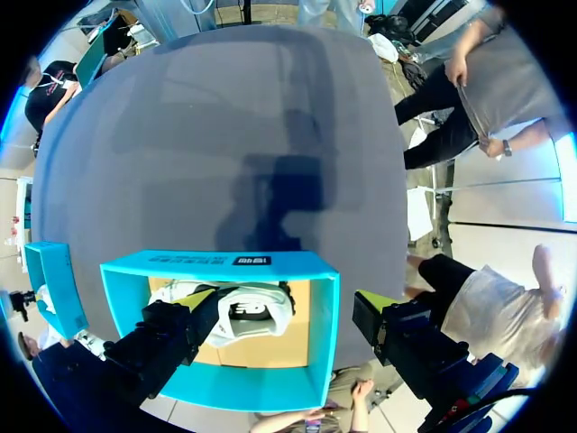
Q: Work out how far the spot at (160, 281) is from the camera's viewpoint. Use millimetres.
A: 330 millimetres
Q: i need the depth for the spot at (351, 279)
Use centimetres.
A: 37 centimetres
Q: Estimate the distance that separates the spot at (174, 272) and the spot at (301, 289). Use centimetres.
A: 24 centimetres
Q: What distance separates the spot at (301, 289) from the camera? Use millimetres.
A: 357 millimetres
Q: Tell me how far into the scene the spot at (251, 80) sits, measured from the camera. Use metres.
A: 0.34 metres
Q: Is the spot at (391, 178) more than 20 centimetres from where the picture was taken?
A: yep
